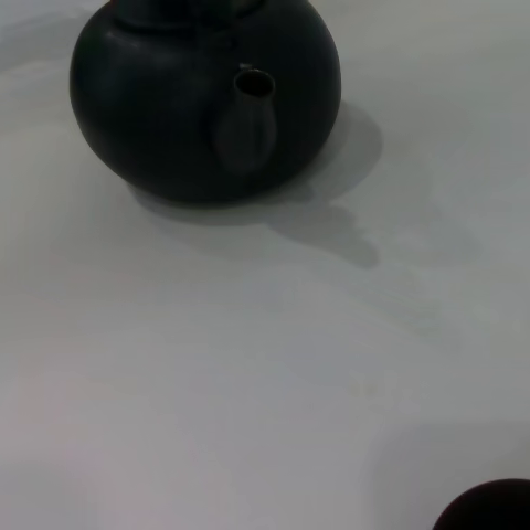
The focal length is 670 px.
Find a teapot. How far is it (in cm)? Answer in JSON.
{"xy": [208, 99], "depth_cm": 28.2}
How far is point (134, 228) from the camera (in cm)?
33.3
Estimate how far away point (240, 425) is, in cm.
24.1
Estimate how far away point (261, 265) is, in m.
0.304
